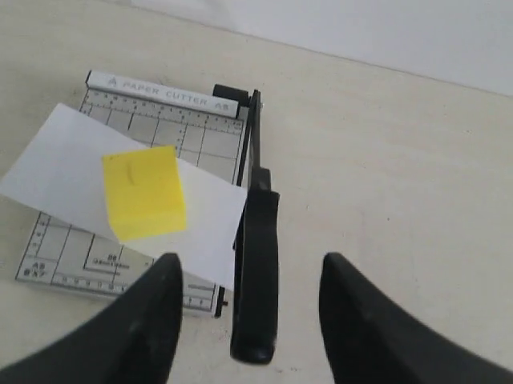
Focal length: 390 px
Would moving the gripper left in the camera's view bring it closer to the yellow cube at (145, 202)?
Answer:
yes
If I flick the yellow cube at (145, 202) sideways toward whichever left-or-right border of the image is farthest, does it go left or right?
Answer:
right
